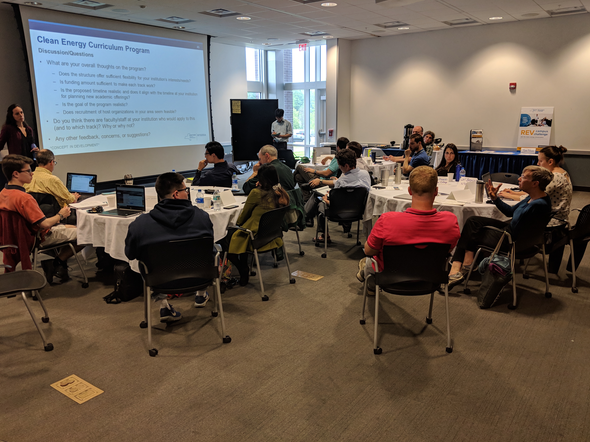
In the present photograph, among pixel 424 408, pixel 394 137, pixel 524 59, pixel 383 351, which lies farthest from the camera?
pixel 394 137

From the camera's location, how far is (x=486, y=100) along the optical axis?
9.22 m

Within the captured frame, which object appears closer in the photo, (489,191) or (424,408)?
(424,408)

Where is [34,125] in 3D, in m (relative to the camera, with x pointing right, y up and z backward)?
(-4.31, 1.58, -6.97)

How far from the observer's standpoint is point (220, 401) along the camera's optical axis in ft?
7.88

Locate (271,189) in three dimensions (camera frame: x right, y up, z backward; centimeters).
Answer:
(-21, 28, -377)

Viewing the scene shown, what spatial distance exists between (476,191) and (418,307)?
4.33 feet

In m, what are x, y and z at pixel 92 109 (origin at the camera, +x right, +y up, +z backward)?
(-3.69, 2.03, -7.66)

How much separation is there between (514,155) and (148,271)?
8013 mm

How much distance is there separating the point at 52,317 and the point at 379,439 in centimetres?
278

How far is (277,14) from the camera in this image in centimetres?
748

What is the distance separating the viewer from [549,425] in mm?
2193

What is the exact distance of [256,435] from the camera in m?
2.14

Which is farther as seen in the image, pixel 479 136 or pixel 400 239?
pixel 479 136

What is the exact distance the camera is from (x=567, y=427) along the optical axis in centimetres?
217

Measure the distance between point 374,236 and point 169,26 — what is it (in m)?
7.74

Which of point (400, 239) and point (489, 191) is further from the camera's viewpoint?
point (489, 191)

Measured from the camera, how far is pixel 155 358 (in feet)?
9.39

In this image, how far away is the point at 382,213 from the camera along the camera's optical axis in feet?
15.1

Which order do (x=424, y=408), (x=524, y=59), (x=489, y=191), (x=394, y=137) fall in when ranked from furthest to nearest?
(x=394, y=137) → (x=524, y=59) → (x=489, y=191) → (x=424, y=408)

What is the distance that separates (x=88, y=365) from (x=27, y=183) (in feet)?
6.47

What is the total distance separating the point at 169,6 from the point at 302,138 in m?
6.87

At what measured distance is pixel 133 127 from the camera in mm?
8480
